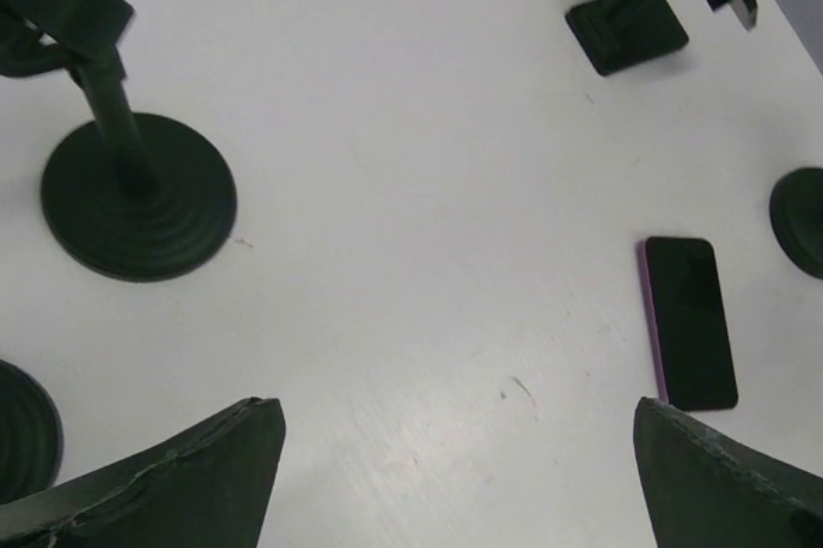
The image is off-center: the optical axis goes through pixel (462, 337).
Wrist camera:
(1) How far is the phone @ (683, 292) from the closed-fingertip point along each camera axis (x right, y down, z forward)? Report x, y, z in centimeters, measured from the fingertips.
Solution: (18.3, -5.6, 35.0)
